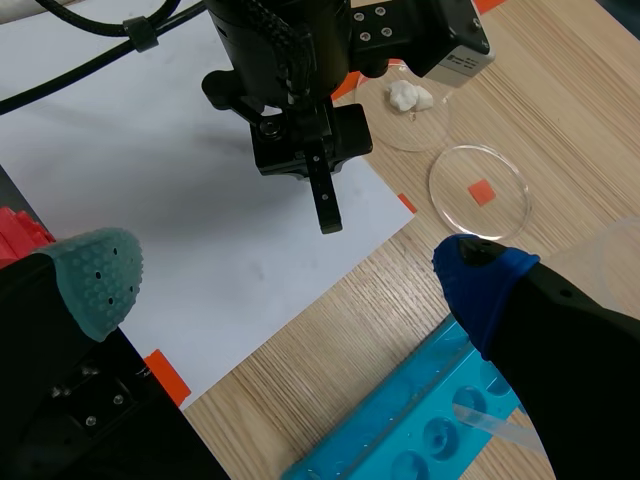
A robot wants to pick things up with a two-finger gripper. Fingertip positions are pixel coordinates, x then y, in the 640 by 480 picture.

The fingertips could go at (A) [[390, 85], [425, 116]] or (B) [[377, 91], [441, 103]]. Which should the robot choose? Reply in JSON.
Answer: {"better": "B", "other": "slips"}

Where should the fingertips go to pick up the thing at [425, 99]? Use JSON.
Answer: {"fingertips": [[384, 116], [432, 87]]}

